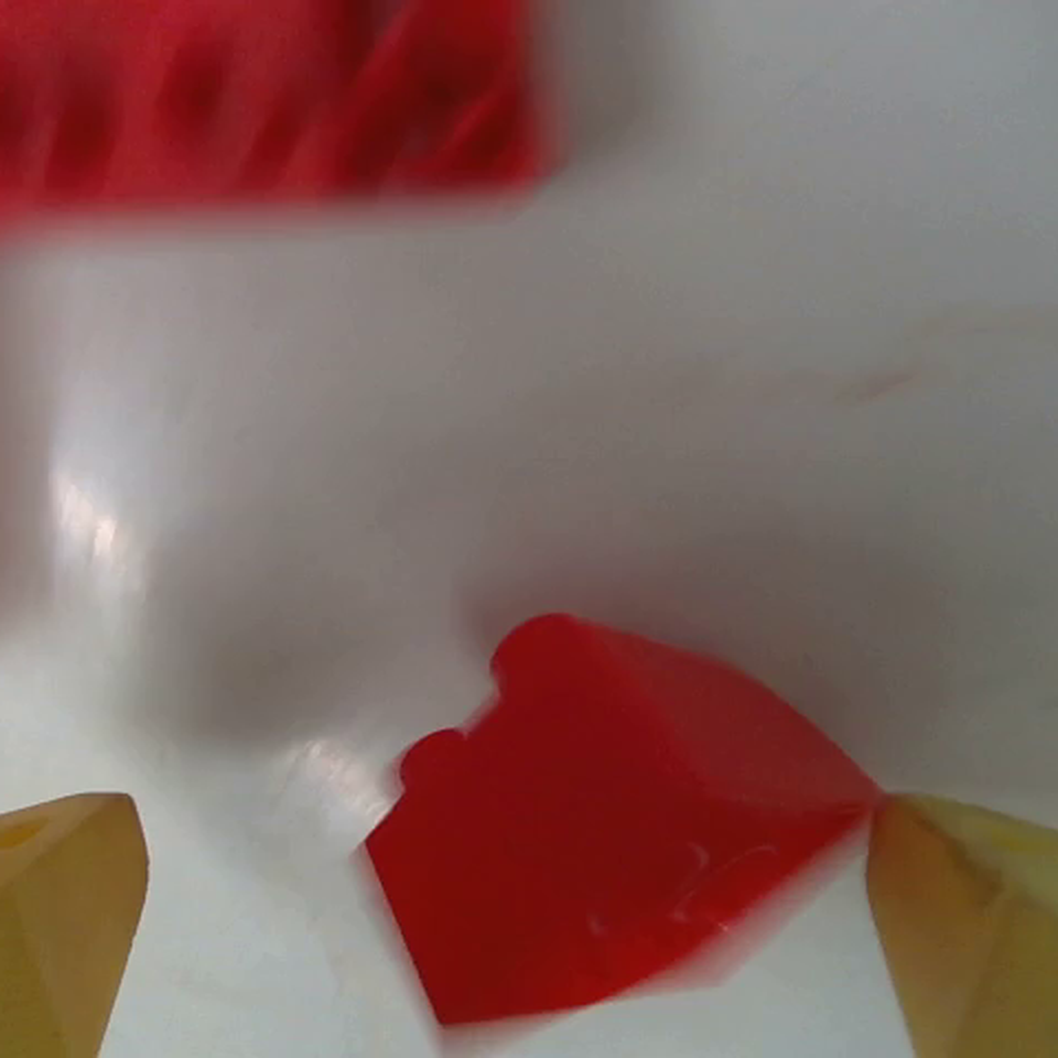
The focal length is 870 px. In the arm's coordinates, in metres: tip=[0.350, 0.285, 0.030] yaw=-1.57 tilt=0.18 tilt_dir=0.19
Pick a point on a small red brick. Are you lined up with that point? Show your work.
Small red brick: pixel (613, 821)
Spot straight below the gripper: (506, 838)
Gap right in the picture ~ 0.010 m
Gap up in the picture ~ 0.014 m
Picture right, in the arm's axes = (cos(yaw), sin(yaw)) = (cos(-1.57), sin(-1.57)) = (0.001, -1.000)
Picture up, in the arm's axes = (-sin(yaw), cos(yaw)) = (1.000, 0.001)
Move = gap right * picture right + gap up * picture up = 0.010 * (0.001, -1.000) + 0.014 * (1.000, 0.001) = (0.014, -0.010) m
Goal = tip + move = (0.350, 0.285) + (0.014, -0.010) = (0.364, 0.275) m
Length of the move = sqrt(0.014**2 + (-0.010)**2) = 0.017 m
Lined up (within 0.02 m)? 0.017 < 0.02, so yes
